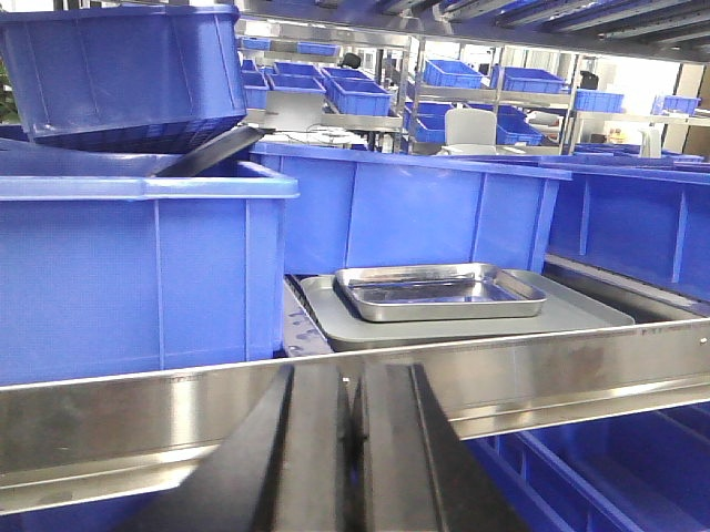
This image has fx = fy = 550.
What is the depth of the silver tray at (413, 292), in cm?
68.8
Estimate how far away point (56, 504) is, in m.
0.389
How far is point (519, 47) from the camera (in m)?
1.415
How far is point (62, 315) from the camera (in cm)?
40.7
